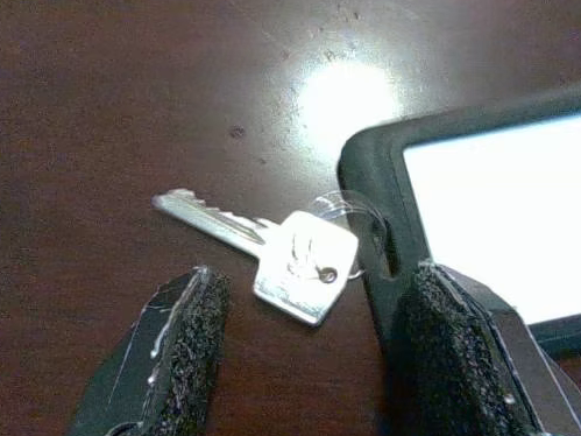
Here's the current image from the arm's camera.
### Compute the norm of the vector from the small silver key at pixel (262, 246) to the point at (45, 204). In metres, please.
0.058 m

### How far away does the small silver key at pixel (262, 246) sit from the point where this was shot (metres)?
0.116 m

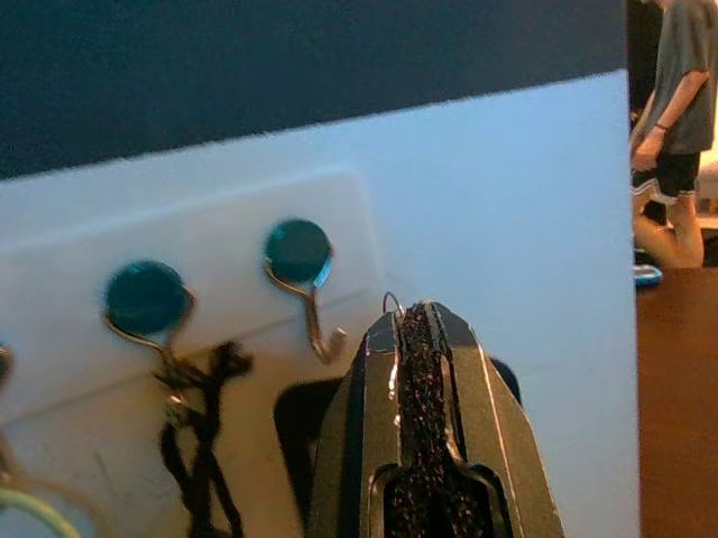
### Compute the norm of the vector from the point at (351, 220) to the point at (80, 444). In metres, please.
0.092 m

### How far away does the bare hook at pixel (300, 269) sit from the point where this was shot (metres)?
0.132 m

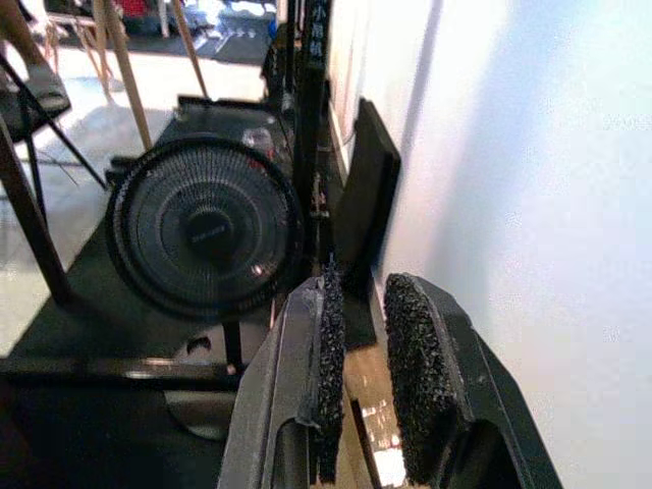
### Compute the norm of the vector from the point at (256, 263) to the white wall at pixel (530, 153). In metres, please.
0.477 m

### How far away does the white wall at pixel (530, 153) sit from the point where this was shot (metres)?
0.501 m

